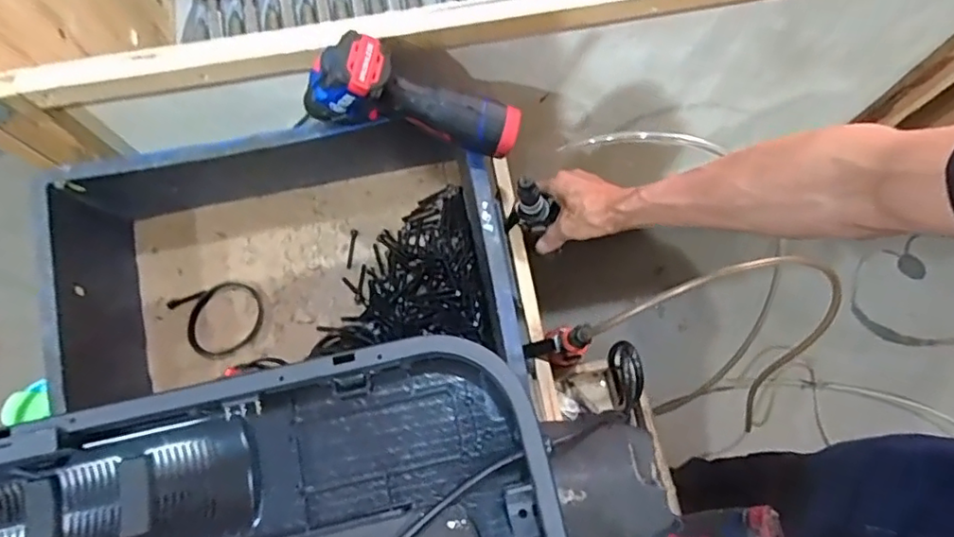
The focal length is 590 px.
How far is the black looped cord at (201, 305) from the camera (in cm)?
76.3
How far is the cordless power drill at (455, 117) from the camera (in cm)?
60.3
